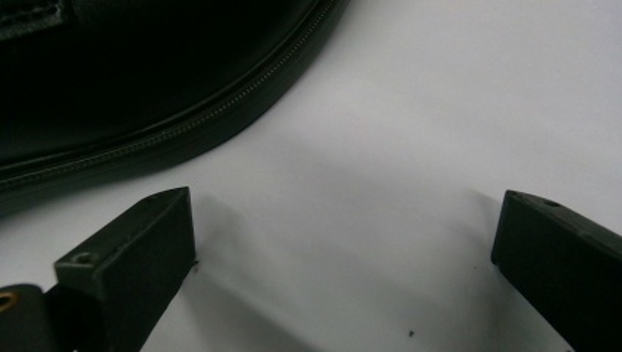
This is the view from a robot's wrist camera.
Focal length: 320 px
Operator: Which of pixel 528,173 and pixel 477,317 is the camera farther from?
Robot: Pixel 528,173
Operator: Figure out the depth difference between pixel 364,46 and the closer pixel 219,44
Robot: 3.9 centimeters
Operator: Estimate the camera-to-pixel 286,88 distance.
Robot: 15.9 centimeters
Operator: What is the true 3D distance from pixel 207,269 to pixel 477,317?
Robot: 10.7 centimeters
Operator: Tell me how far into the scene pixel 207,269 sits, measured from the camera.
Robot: 12.9 centimeters
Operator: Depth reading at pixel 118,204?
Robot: 13.6 centimeters
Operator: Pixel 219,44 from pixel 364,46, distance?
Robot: 7.9 centimeters
